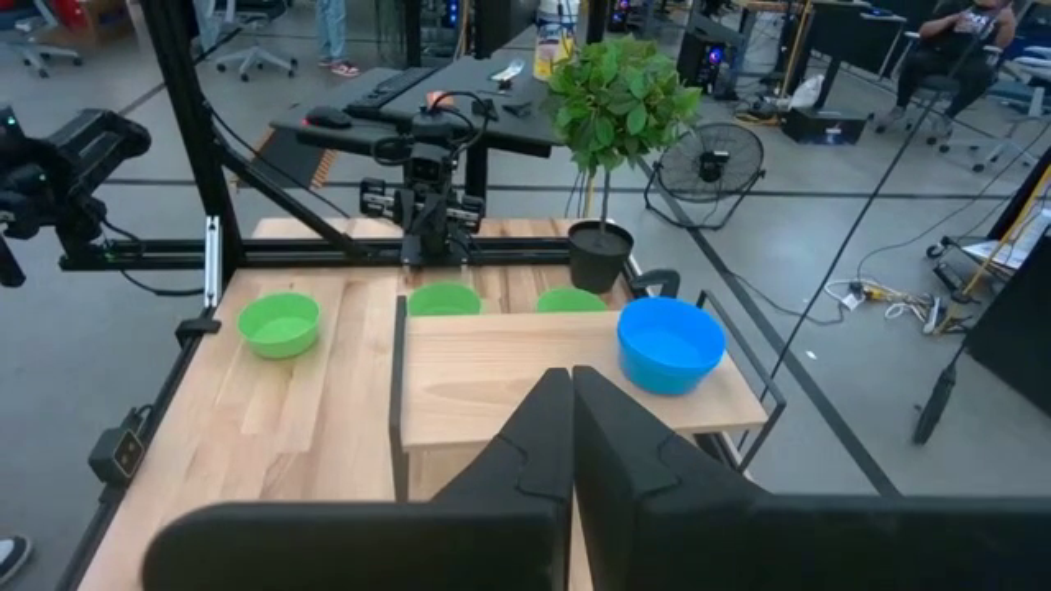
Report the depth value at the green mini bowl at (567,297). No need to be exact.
91 cm
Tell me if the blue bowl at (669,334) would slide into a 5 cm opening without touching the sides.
nope
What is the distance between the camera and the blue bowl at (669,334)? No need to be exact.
65 cm
